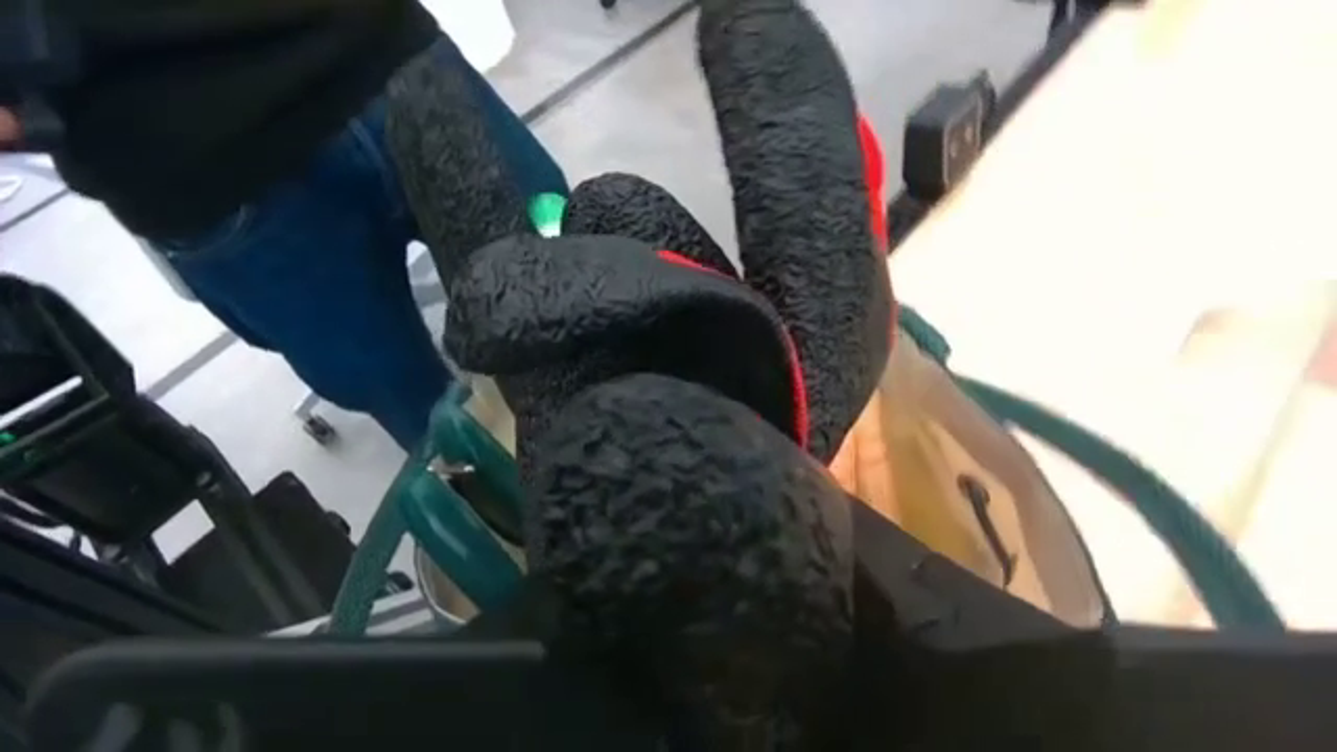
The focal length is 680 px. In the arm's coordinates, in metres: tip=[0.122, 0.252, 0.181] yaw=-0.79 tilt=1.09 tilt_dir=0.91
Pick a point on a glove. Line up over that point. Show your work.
Glove: at (690, 337)
Spot straight below the gripper: (727, 495)
Offset right in the picture ≈ 0.001 m
Offset up in the picture ≈ 0.003 m
Picture right, in the arm's axes = (cos(yaw), sin(yaw)) = (cos(-0.79), sin(-0.79)) = (0.704, -0.710)
Picture up, in the arm's axes = (-sin(yaw), cos(yaw)) = (0.710, 0.704)
Move = offset right * picture right + offset up * picture up = 0.001 * (0.704, -0.710) + 0.003 * (0.710, 0.704) = (0.003, 0.001) m
Goal = tip + move = (0.122, 0.252) + (0.003, 0.001) = (0.125, 0.253) m
Distance to move = sqrt(0.003^2 + 0.001^2) = 0.003 m
Lined up before the move (within 0.02 m)? 0.003 < 0.02, so yes
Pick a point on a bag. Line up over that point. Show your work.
Bag: at (982, 525)
Spot straight below the gripper: (727, 495)
Offset right in the picture ≈ 0.051 m
Offset up in the picture ≈ 0.020 m (measured in the arm's xy plane; from this camera angle, the point appears below the landing spot)
Picture right, in the arm's axes = (cos(yaw), sin(yaw)) = (cos(-0.79), sin(-0.79)) = (0.704, -0.710)
Picture up, in the arm's axes = (-sin(yaw), cos(yaw)) = (0.710, 0.704)
Move = offset right * picture right + offset up * picture up = 0.051 * (0.704, -0.710) + 0.020 * (0.710, 0.704) = (0.050, -0.022) m
Goal = tip + move = (0.122, 0.252) + (0.050, -0.022) = (0.172, 0.230) m
Distance to move = sqrt(0.050^2 + (-0.022)^2) = 0.055 m
Lined up before the move (within 0.02 m)? 0.055 >= 0.02, so no
